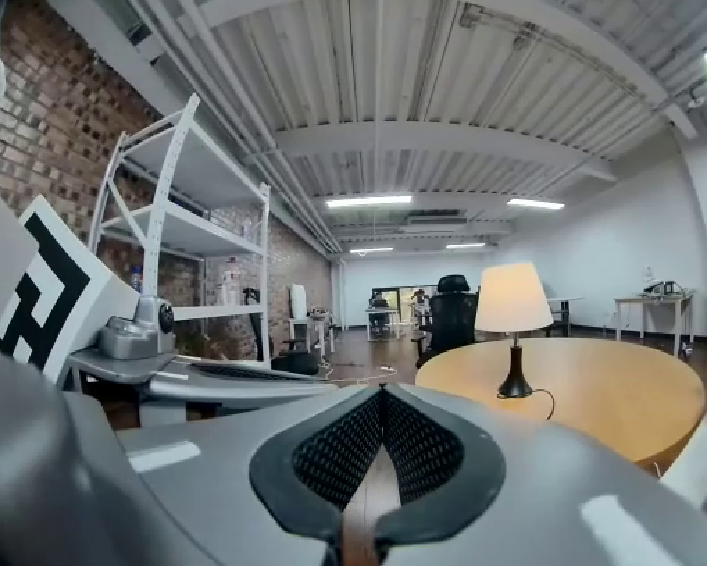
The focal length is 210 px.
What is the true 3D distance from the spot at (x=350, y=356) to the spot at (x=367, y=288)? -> 2.10 metres or so.
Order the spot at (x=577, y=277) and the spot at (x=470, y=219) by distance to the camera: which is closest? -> The spot at (x=577, y=277) is in front.
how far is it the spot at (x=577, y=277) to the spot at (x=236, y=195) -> Just about 5.59 metres.
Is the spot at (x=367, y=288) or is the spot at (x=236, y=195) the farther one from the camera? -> The spot at (x=367, y=288) is further away.
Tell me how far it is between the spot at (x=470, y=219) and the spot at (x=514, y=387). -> Roughly 5.14 metres in a straight line.
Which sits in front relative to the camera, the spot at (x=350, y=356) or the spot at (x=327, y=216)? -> The spot at (x=350, y=356) is closer to the camera.
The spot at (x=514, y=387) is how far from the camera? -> Somewhere near 0.44 metres.
